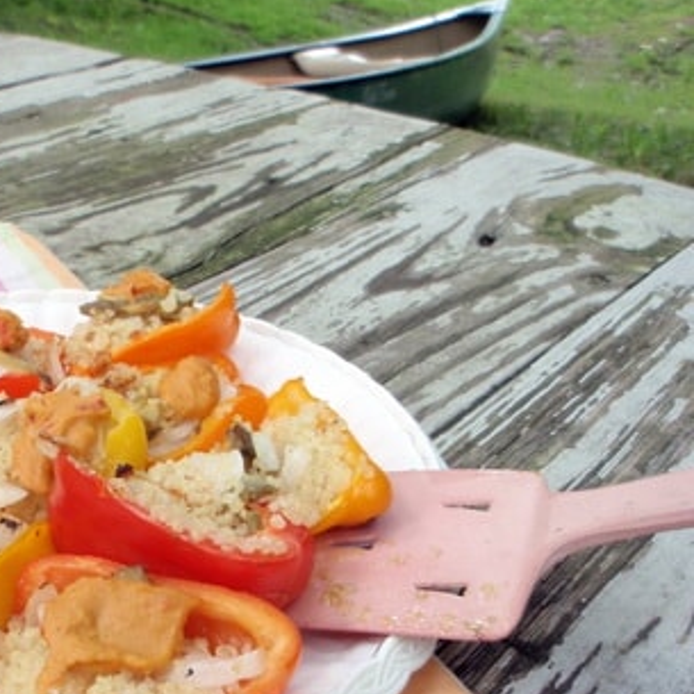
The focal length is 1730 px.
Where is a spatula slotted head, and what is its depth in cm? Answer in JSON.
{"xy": [433, 560], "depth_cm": 48.9}
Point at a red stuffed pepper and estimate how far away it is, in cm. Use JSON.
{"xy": [124, 670], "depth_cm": 44.4}
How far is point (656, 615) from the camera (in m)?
0.51
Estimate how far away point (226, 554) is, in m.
0.47
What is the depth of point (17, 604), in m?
0.47
